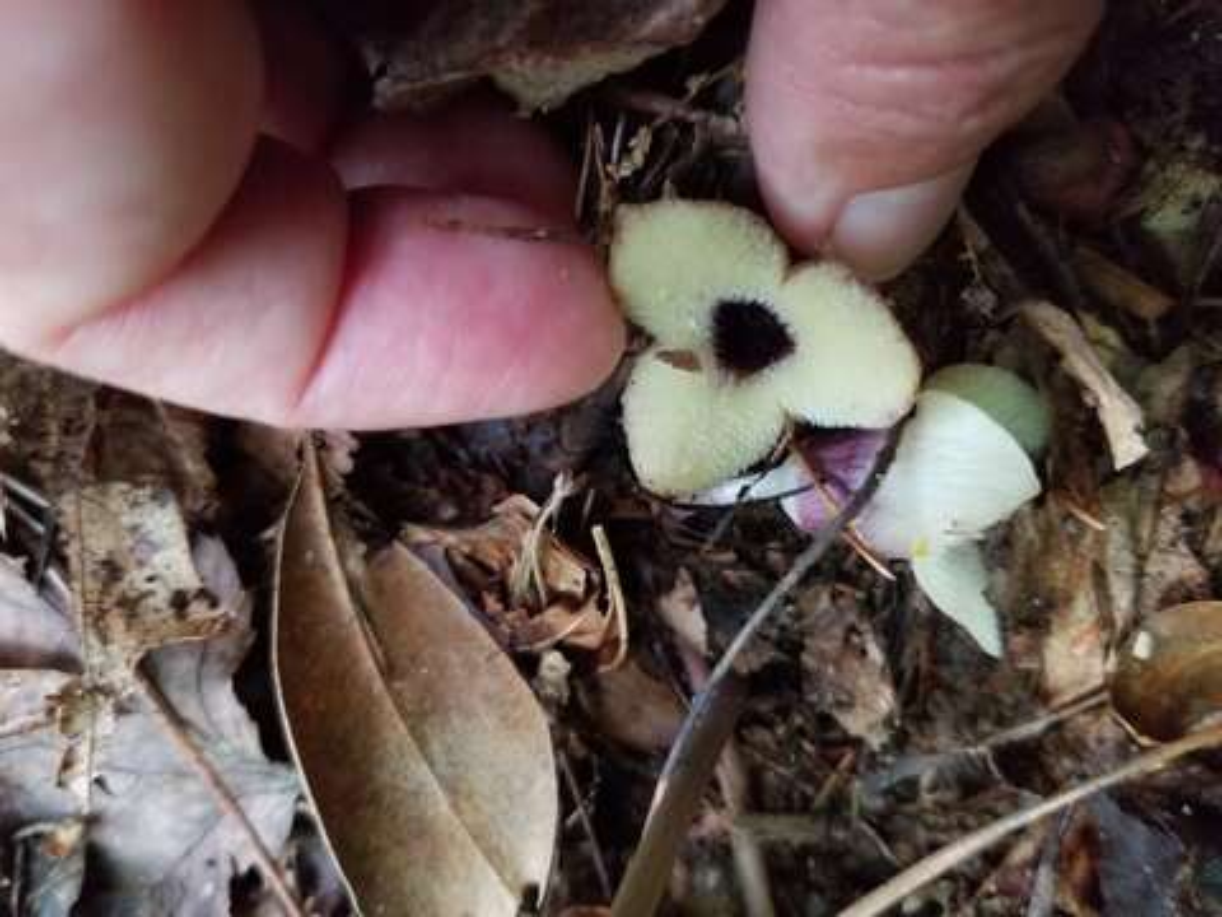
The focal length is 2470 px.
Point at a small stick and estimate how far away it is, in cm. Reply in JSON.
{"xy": [612, 599], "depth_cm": 21.9}
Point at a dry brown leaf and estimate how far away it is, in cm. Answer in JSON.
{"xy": [530, 582], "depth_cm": 22.0}
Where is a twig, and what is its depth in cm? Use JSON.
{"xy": [800, 569], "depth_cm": 20.2}
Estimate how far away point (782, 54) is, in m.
0.175
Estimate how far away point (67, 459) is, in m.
0.227
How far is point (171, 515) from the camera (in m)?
0.227
